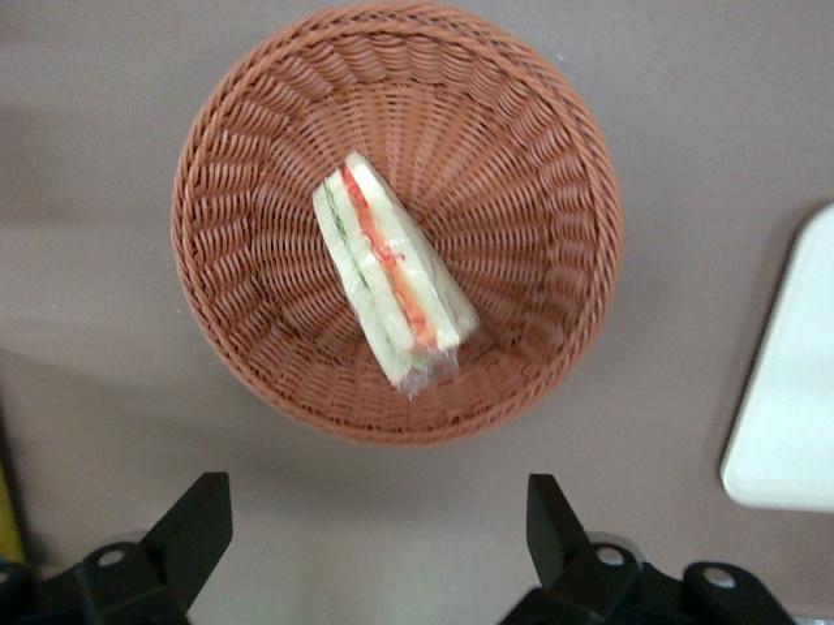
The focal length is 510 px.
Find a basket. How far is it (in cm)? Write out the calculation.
Pixel: (547, 171)
Opposite edges: (172, 223), (619, 223)
Apparent span = 619 - 172 = 447 px
True span: about 28.5 cm
Distance from the camera = focal length * true span / apparent span = 510 * 28.5 / 447 = 32.5 cm
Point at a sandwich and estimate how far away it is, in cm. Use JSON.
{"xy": [388, 274], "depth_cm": 29.1}
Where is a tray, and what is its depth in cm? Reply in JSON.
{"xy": [789, 405], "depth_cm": 41.6}
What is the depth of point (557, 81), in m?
0.286
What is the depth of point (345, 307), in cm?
38.7
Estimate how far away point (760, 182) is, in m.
0.355
